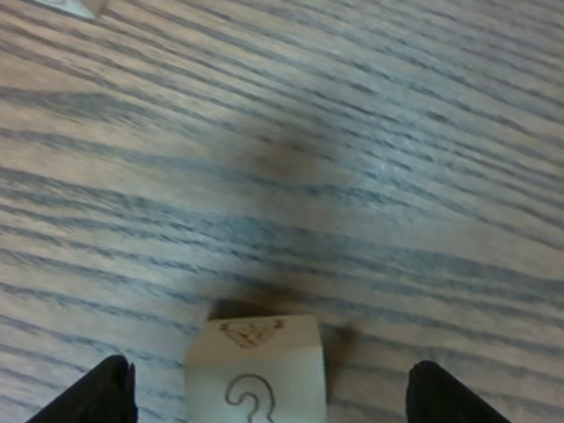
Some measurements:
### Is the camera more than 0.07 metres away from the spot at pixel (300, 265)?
yes

